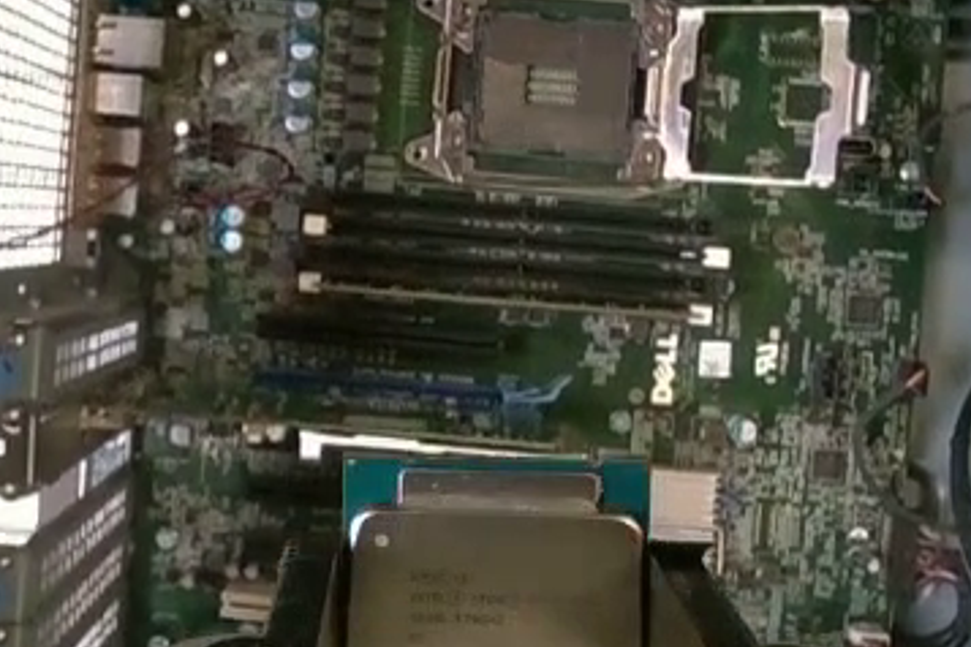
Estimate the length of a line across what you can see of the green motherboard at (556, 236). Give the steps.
Physical span ≈ 29.4 cm
Opposite edges: (126, 236), (923, 236)
Apparent span = 923 − 126 = 797 px
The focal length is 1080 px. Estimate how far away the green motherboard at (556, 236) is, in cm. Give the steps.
Distance = focal length × physical span / apparent span = 1080 × 29.4 / 797 = 39.8 cm
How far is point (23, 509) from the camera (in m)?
0.296
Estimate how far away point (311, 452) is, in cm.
33.8
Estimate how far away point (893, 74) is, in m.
0.394
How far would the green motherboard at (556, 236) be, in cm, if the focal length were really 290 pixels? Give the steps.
Distance = focal length × physical span / apparent span = 290 × 29.4 / 797 = 10.7 cm
